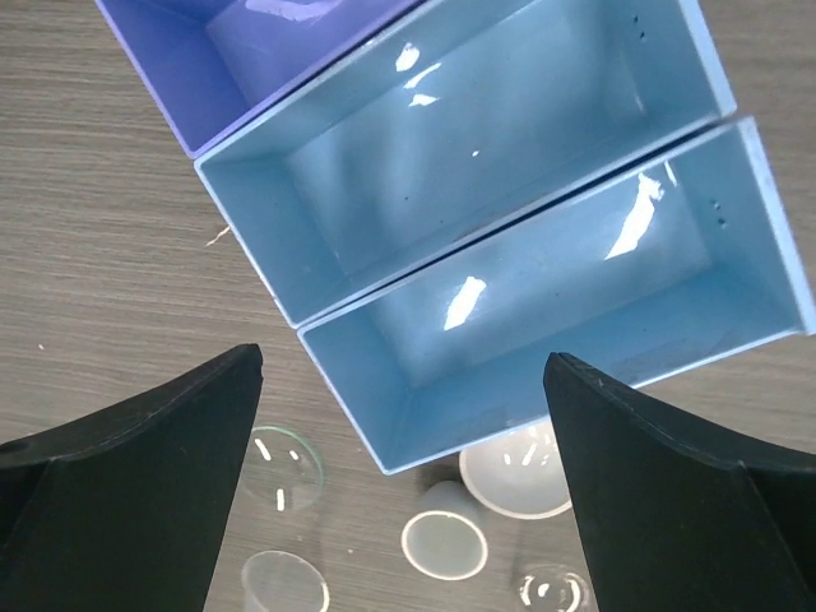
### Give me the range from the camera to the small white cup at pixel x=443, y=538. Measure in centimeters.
about 27.1 centimeters

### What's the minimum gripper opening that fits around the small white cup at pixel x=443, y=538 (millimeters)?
about 44 millimeters

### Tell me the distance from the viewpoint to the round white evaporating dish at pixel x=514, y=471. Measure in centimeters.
about 26.2 centimeters

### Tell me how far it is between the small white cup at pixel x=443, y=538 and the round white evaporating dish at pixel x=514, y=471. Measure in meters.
about 0.055 meters

